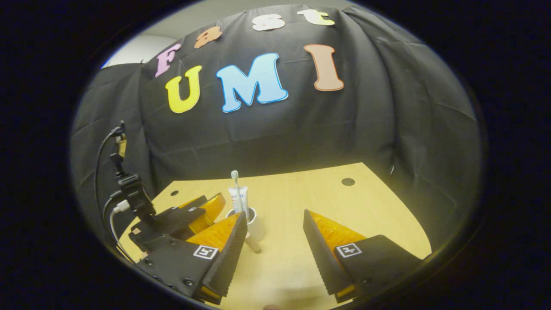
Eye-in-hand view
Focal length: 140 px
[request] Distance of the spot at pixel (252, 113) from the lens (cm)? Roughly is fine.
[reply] 67cm
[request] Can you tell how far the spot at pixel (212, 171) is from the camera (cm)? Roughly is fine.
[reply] 82cm
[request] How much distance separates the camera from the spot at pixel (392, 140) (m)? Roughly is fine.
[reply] 0.60m
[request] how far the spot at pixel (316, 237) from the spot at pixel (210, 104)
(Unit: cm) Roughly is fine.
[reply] 83cm
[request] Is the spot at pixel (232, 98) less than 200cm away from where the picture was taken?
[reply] Yep
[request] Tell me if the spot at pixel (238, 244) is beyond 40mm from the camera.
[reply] Yep
